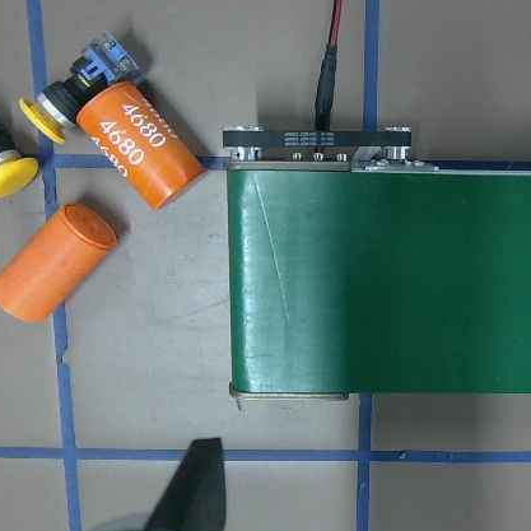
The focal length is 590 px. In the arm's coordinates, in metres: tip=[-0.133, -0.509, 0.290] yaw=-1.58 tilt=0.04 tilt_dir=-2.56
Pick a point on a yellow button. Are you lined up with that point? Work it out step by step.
Yellow button: pixel (12, 176)
Spot straight below the gripper: (366, 273)
Error right in the image ~ -0.242 m
Error up in the image ~ 0.067 m
Image right, in the arm's axes = (cos(yaw), sin(yaw)) = (cos(-1.58), sin(-1.58)) = (-0.009, -1.000)
Image up, in the arm's axes = (-sin(yaw), cos(yaw)) = (1.000, -0.009)
Move = error right * image right + error up * image up = -0.242 * (-0.009, -1.000) + 0.067 * (1.000, -0.009) = (0.069, 0.241) m
New position = tip + move = (-0.133, -0.509) + (0.069, 0.241) = (-0.064, -0.268) m
Distance to move = sqrt(0.069**2 + 0.241**2) = 0.251 m
Lined up (within 0.02 m)? 0.251 >= 0.02, so no
